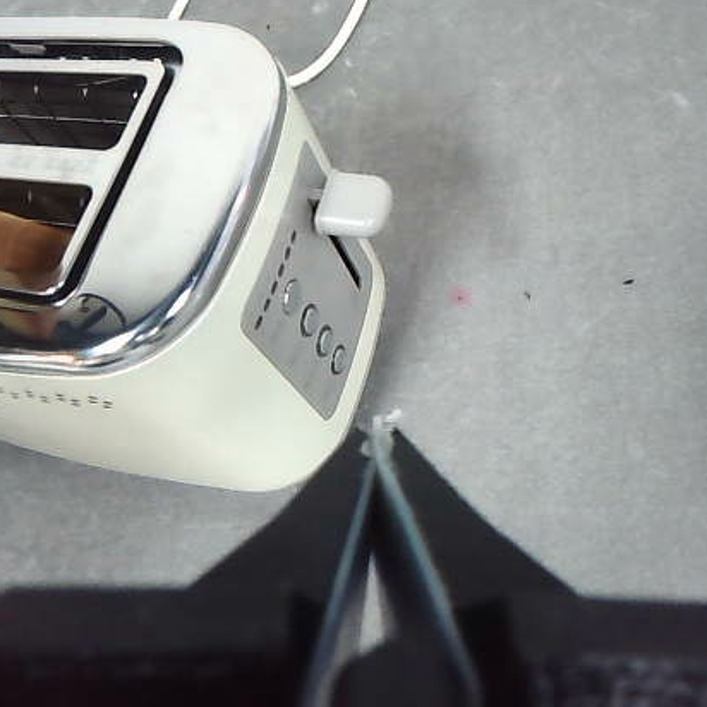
Interpolating halfway from the grey button at pixel x=290, y=299 toward the toaster at pixel x=103, y=259, is the new point to the left or right of where you started? Answer: Left.
If the gripper moved right, as seen from its wrist camera, would that carry it toward the toaster at pixel x=103, y=259? Answer: No.
